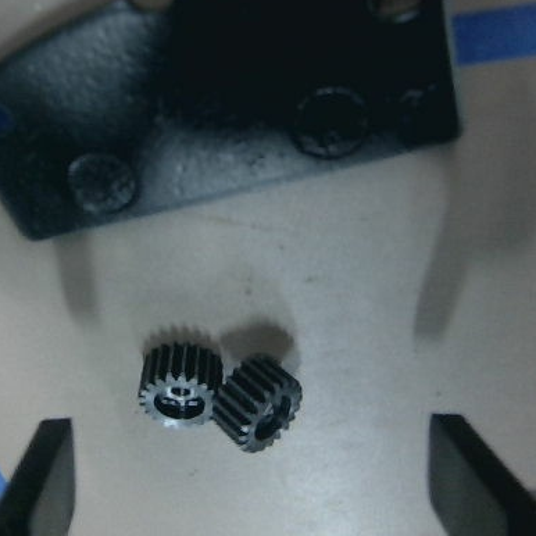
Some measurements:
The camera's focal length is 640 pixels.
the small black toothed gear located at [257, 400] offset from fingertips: 0.2 centimeters right, 1.0 centimeters up, 0.3 centimeters back
